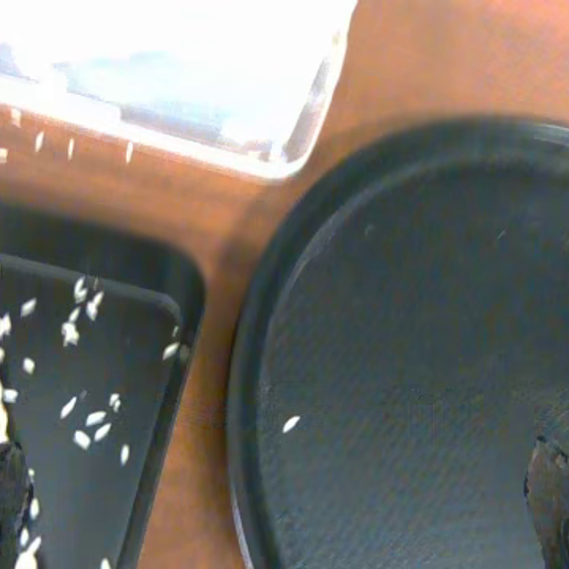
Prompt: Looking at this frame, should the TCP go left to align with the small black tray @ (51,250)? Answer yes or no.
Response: yes

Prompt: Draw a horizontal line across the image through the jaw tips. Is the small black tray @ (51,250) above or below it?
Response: above

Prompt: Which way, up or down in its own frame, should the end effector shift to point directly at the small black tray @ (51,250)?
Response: down

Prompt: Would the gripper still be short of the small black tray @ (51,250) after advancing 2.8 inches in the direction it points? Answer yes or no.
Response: yes

